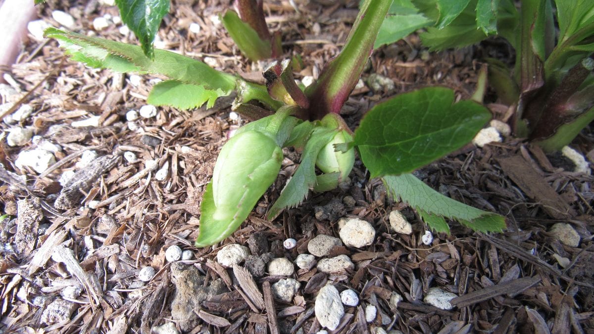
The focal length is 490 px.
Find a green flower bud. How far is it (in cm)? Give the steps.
Location: (244, 173)
Edge pixels: (220, 219), (264, 134)
Size in the image = √((264 - 220)² + (219 - 134)²) = 96 px
True size ≈ 2.7 cm
Depth = focal length × true size / size in the image = 490 × 2.7 / 96 = 13.8 cm
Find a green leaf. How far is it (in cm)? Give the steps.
Location: (141, 62)
Edge pixels: (45, 35), (234, 83)
Size in the image = √((234 - 45)² + (83 - 35)²) = 195 px
True size ≈ 6.5 cm
Depth = focal length × true size / size in the image = 490 × 6.5 / 195 = 16.3 cm
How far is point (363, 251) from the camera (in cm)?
16.0
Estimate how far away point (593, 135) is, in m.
0.20
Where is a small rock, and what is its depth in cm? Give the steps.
Location: (329, 307)
Edge pixels: (327, 285), (330, 330)
Size in the image = √((330 - 327)² + (330 - 285)²) = 45 px
True size ≈ 1.3 cm
Depth = focal length × true size / size in the image = 490 × 1.3 / 45 = 14.2 cm
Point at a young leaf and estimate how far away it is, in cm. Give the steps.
Location: (416, 129)
Edge pixels: (359, 148), (485, 108)
Size in the image = √((485 - 359)² + (148 - 108)²) = 132 px
True size ≈ 3.5 cm
Depth = focal length × true size / size in the image = 490 × 3.5 / 132 = 13.0 cm
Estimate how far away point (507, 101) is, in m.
0.20
